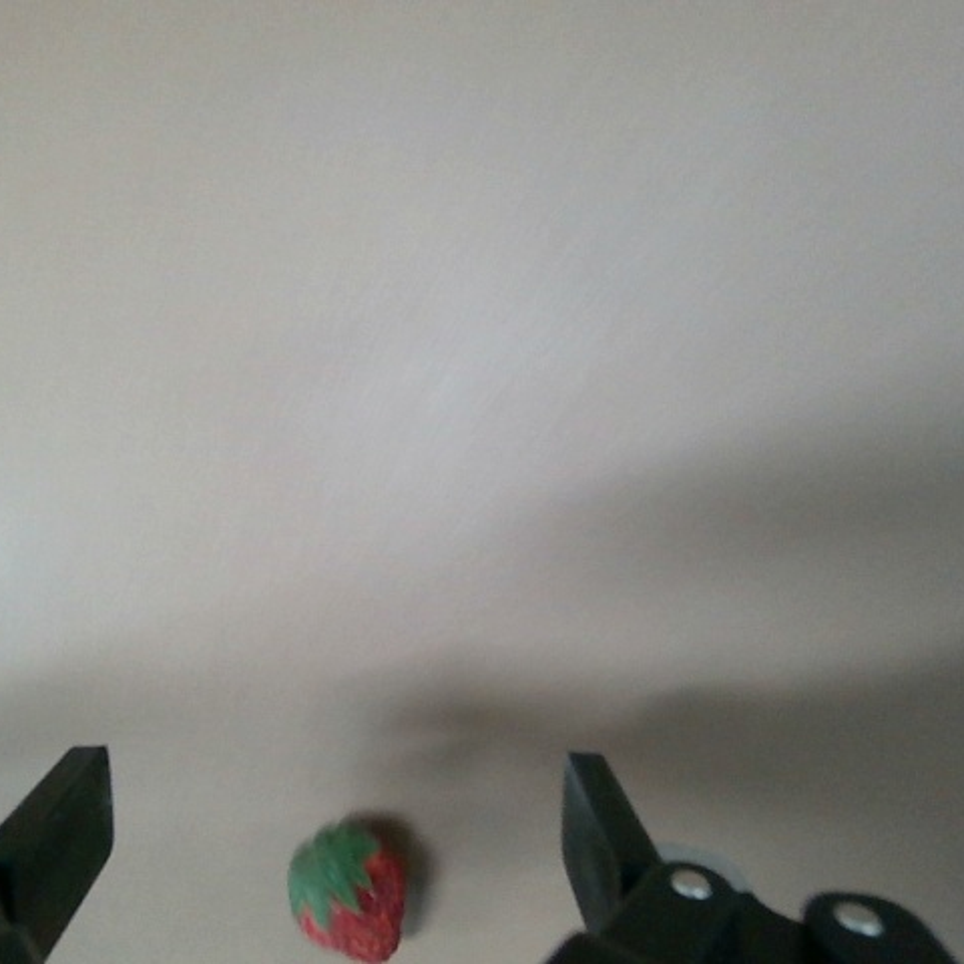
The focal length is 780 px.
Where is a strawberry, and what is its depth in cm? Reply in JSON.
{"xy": [346, 882], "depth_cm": 21.7}
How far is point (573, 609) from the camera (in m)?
0.208
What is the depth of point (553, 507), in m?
0.207
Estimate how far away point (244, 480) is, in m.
0.240
